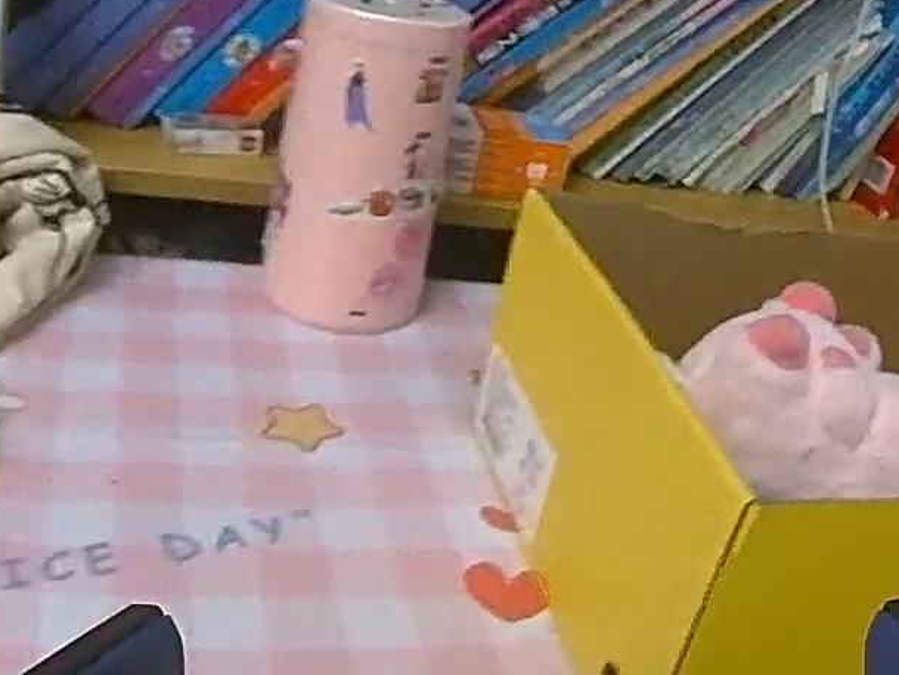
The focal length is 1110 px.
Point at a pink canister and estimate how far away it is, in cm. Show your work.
Pixel: (363, 161)
Opposite edges: (277, 146), (446, 173)
Size in pixels = sqrt((446 - 277)^2 + (173 - 146)^2) = 171 px
True size: about 8.4 cm
Distance from the camera = focal length * true size / size in pixels = 1110 * 8.4 / 171 = 54.5 cm
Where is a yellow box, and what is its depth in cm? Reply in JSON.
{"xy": [836, 613], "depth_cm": 31.2}
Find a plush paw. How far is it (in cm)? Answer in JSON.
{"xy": [822, 390], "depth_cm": 34.6}
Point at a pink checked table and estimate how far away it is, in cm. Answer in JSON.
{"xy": [83, 553], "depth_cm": 36.9}
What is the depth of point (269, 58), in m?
0.630
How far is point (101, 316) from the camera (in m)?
0.512
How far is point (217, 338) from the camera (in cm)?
52.1
